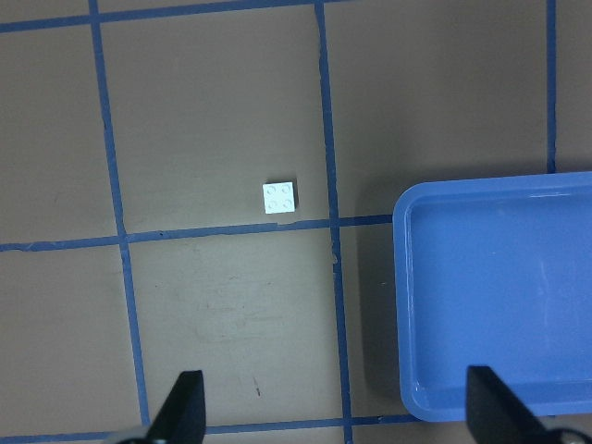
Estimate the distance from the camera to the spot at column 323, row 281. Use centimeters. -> 48.7cm.
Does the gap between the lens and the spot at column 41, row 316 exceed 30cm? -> Yes.
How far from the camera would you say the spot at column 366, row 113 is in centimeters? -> 46.4cm.
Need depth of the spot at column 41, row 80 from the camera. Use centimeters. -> 46.6cm.
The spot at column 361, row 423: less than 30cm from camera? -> No.
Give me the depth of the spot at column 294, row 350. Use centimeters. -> 49.7cm.
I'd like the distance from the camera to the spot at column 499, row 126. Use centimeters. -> 46.2cm.
